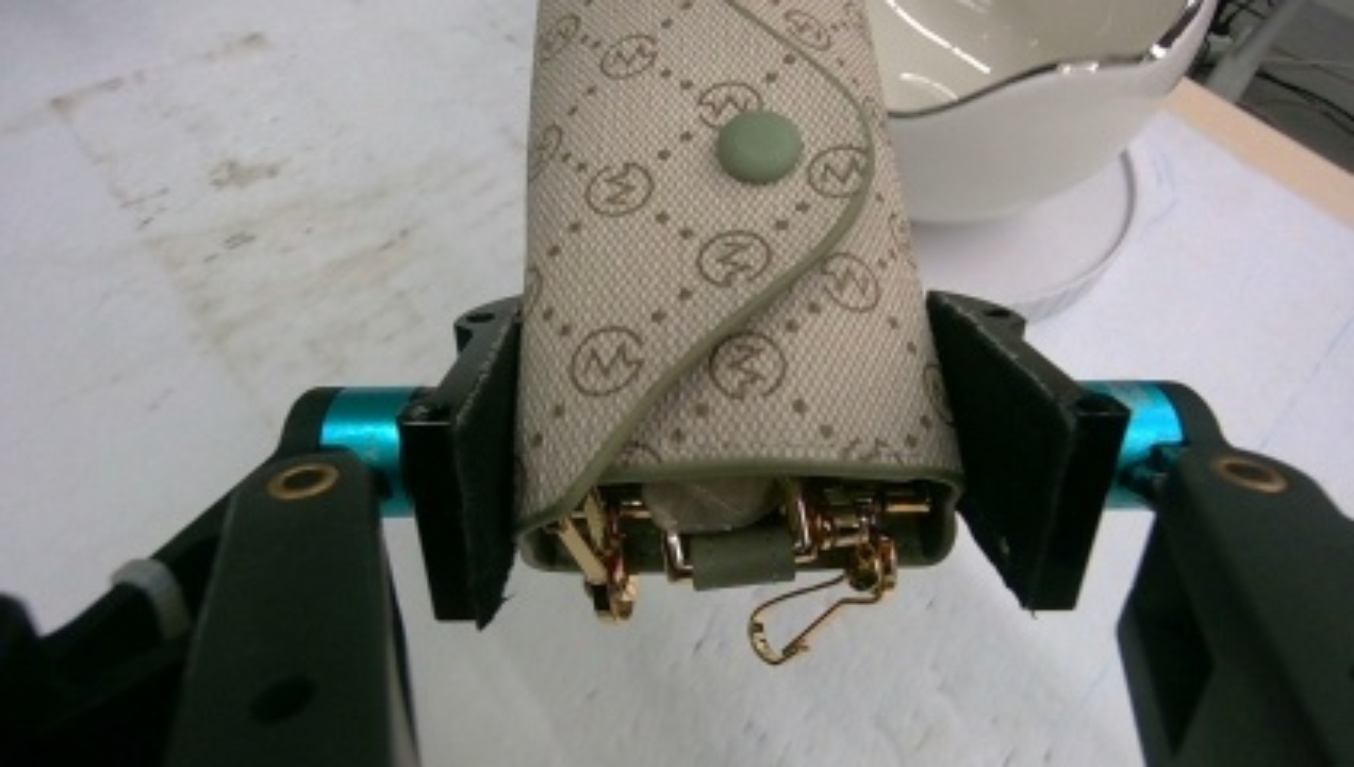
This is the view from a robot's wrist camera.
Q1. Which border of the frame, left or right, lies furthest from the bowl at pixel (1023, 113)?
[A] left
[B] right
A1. A

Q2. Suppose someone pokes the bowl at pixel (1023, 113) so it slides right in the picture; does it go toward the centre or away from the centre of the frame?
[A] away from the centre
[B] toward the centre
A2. A

